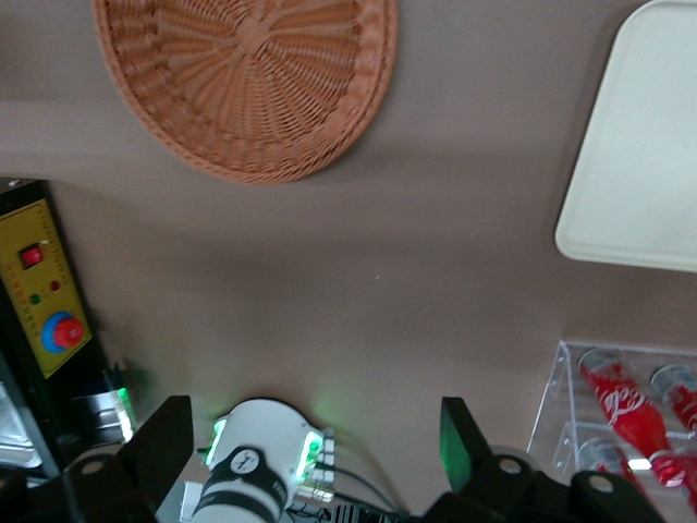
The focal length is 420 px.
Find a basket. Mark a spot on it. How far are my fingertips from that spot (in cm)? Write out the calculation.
Where the fingertips would meet: pixel (320, 402), depth ≈ 16.3 cm
Basket: pixel (251, 76), depth ≈ 45.5 cm
Ahead = object depth - fingertip depth = 45.5 - 16.3 = 29.2 cm
Right of the fingertips ≈ -9.6 cm
Down from the fingertips ≈ -25.8 cm
Distance = √(ahead² + right² + down²) = √(29.2² + (-9.6)² + (-25.8)²) = 40.1 cm
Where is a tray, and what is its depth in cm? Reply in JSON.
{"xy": [643, 162], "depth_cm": 45.4}
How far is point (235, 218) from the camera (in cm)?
55.3
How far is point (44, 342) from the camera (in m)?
0.570
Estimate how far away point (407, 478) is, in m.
0.748
